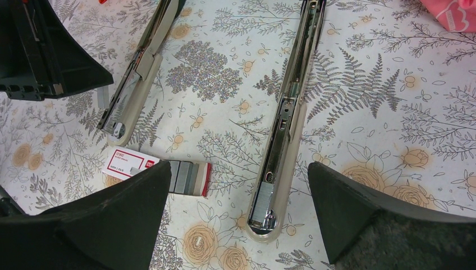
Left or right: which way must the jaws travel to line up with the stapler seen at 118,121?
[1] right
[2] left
[2]
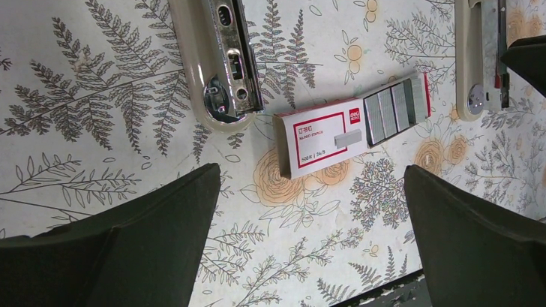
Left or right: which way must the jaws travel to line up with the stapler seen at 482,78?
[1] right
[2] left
[1]
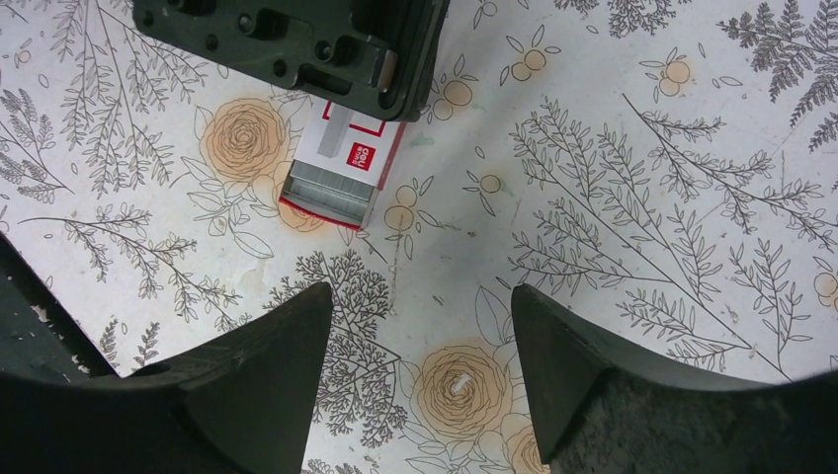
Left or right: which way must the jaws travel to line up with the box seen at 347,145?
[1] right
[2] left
[2]
